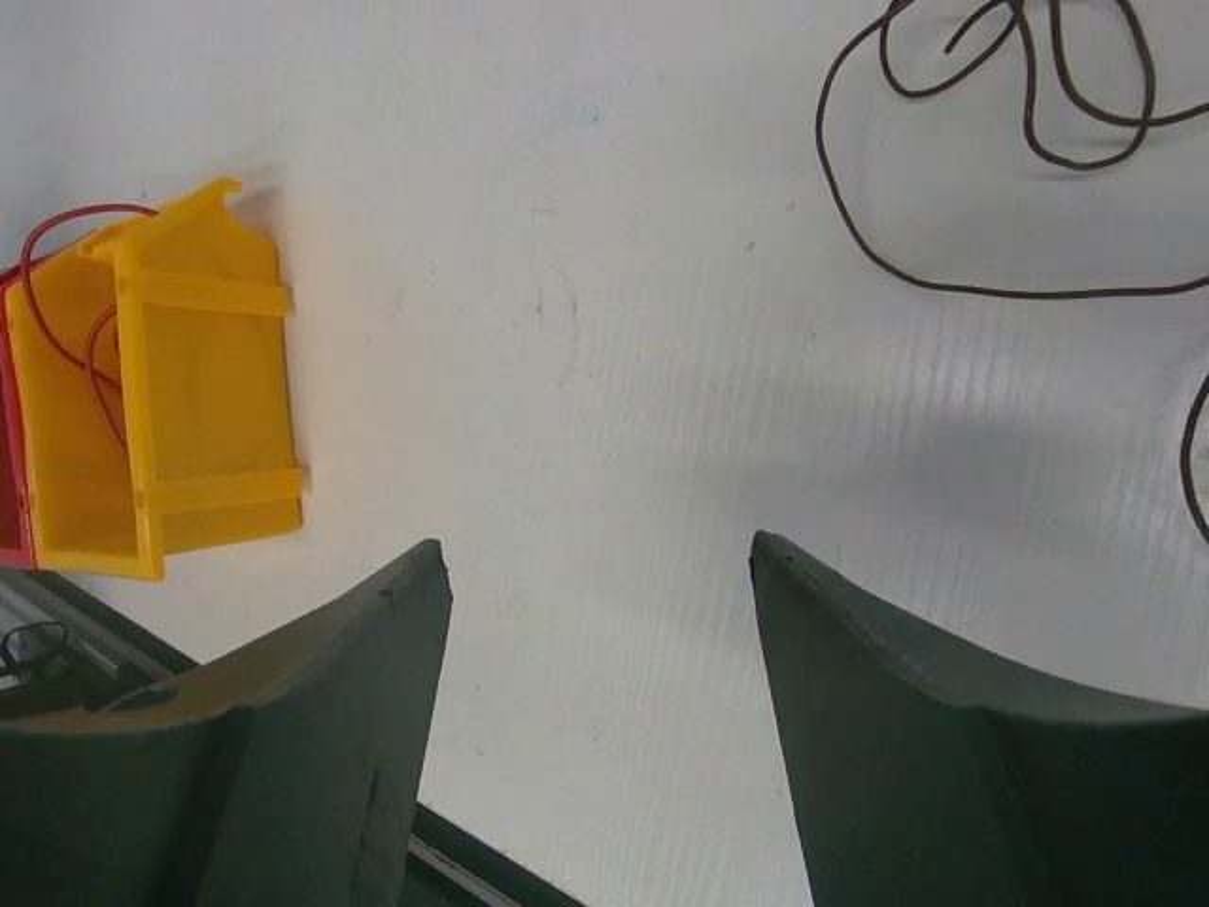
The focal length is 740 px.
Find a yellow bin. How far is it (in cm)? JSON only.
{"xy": [203, 473], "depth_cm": 32.6}
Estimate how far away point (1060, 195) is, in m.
0.189
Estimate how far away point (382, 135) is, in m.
0.320
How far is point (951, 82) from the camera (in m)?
0.200
